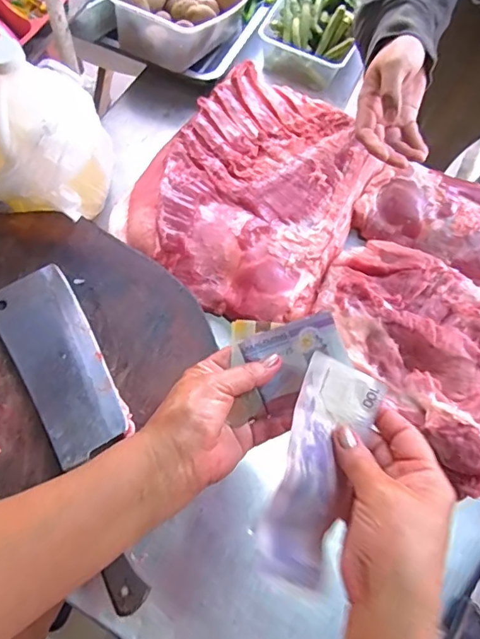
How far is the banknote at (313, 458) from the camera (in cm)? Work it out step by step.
Opposite edges: (351, 367), (282, 578)
True span ≈ 15.7 cm
Span in the image = √((351 − 282)² + (578 − 367)²) = 222 px
Focal length ≈ 490 px
Distance = focal length × true span / span in the image = 490 × 15.7 / 222 = 34.7 cm
